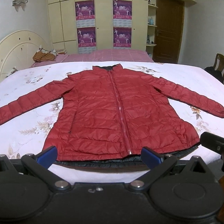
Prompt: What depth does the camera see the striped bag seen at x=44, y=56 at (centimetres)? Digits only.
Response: 176

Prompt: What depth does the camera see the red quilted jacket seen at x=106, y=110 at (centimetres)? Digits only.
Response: 45

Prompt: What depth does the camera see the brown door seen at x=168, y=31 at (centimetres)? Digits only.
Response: 259

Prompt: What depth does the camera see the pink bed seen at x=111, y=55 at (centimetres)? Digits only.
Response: 189

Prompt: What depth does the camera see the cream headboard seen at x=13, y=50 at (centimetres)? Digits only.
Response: 113

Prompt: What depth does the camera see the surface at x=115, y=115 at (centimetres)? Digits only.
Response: 43

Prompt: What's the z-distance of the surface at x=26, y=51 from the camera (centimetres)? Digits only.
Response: 141

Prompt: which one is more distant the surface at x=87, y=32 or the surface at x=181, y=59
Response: surface at x=181, y=59

